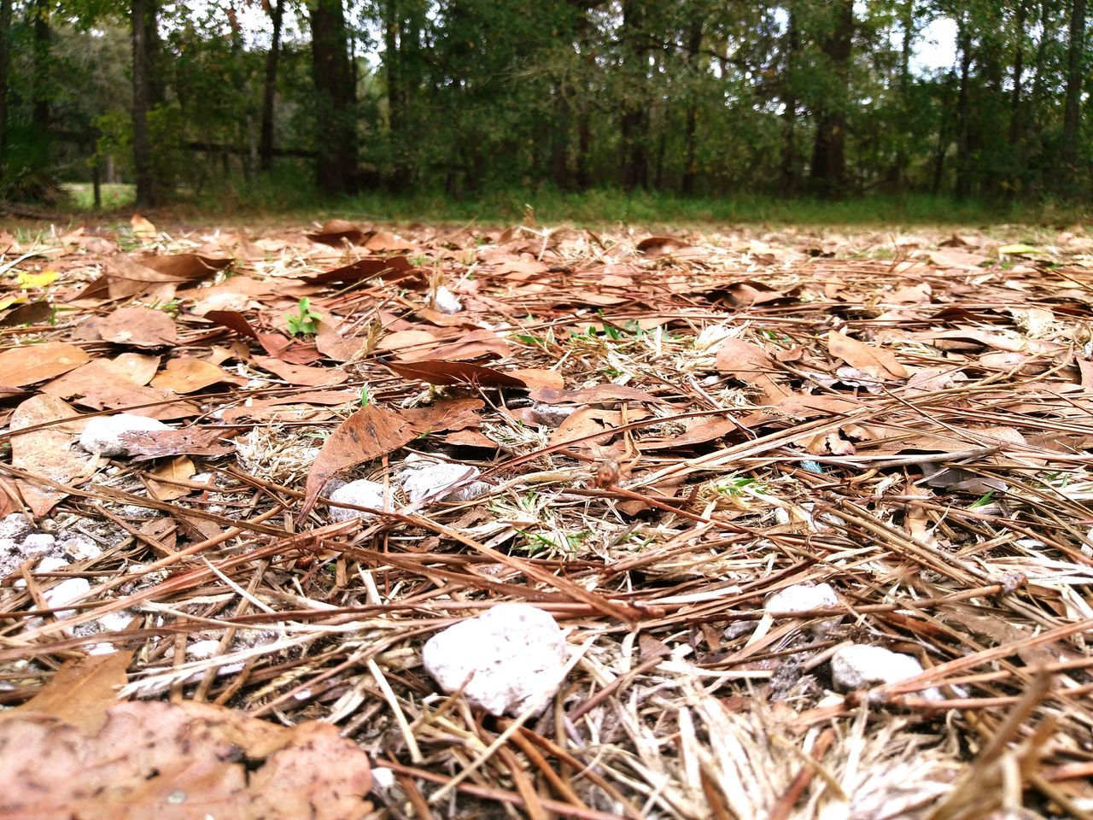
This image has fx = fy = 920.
Of the white rock at (500, 658) and the fallen leaf at (453, 373), the one in front from the camera's view is the white rock.
Side to side, the width of the white rock at (500, 658) is about 4 cm.
